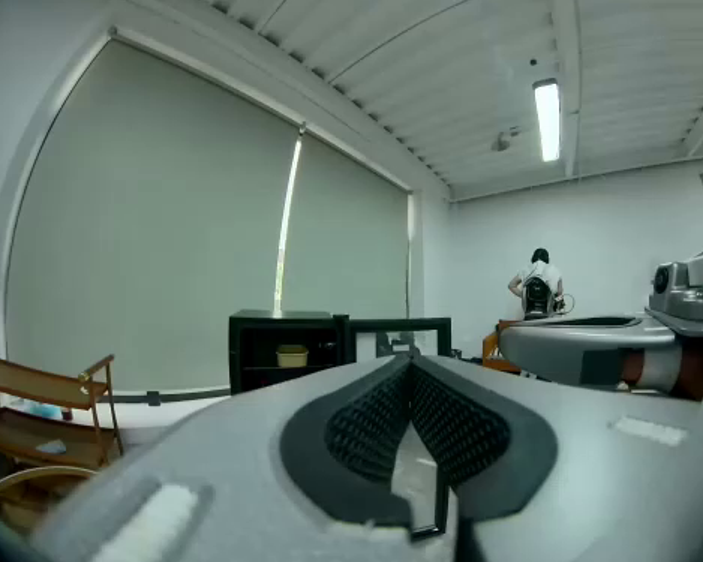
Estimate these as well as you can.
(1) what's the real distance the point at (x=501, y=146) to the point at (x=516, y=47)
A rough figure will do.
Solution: 1.0 m
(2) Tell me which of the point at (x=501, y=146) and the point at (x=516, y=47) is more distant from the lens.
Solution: the point at (x=501, y=146)
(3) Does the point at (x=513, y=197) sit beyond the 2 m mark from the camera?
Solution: yes
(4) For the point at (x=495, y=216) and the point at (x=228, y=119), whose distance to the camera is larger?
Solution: the point at (x=495, y=216)
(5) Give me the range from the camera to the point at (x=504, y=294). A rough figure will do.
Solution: 3.0 m
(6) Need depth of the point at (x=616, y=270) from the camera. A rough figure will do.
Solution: 1.8 m
